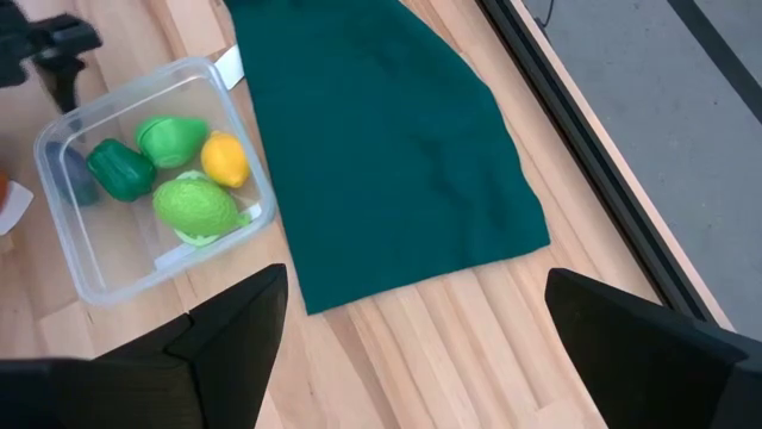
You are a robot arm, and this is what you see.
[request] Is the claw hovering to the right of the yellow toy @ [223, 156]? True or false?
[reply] true
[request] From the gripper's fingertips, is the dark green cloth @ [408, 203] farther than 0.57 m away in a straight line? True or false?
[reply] false
